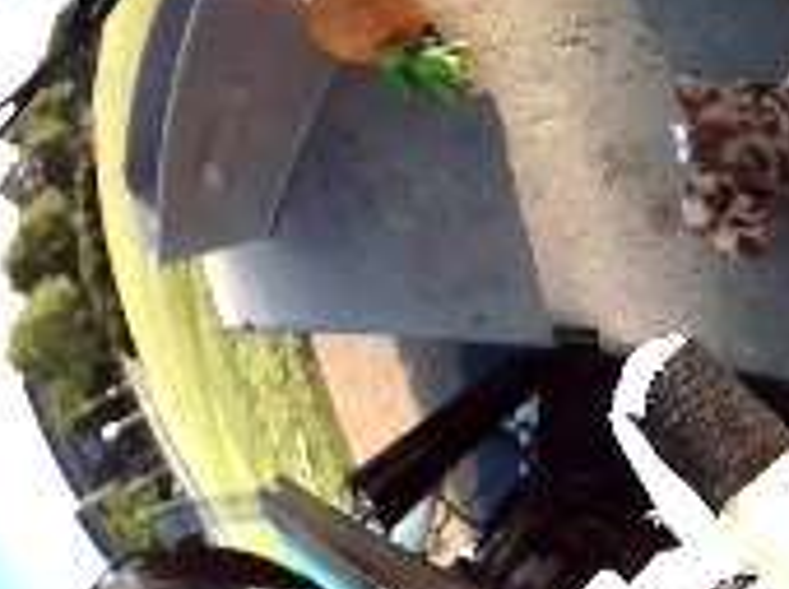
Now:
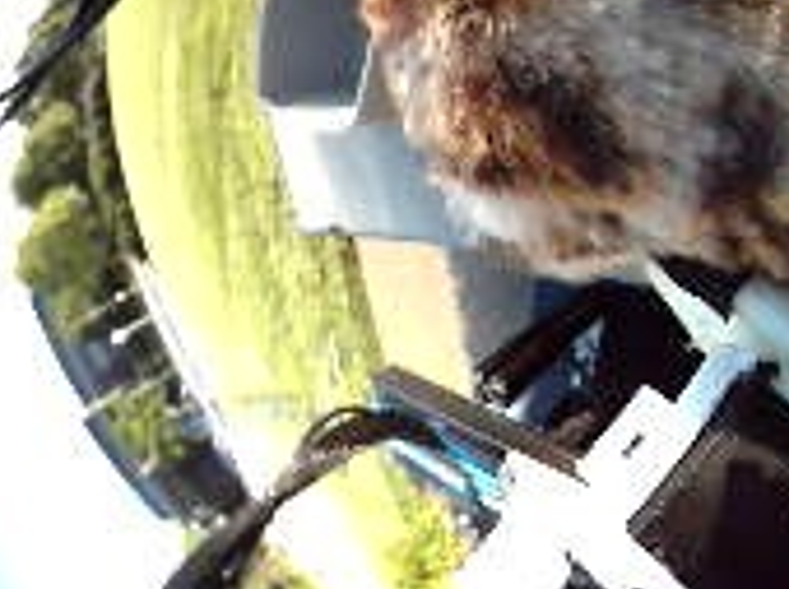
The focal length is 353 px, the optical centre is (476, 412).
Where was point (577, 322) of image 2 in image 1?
[505, 396]
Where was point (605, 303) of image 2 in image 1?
[536, 373]
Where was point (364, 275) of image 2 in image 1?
[323, 371]
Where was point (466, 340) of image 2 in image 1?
hidden
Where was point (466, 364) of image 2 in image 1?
hidden
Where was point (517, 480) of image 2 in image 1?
out of view
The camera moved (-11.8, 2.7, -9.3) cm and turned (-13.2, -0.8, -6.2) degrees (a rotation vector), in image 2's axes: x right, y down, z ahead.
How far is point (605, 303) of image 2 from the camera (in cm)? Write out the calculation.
Match in image 1: (536, 373)
Lens distortion: too large to triangulate
Estimated depth ≈ 58.4 cm
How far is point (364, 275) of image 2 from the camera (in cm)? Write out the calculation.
Match in image 1: (323, 371)
Lens distortion: too large to triangulate
Estimated depth ≈ 157.1 cm
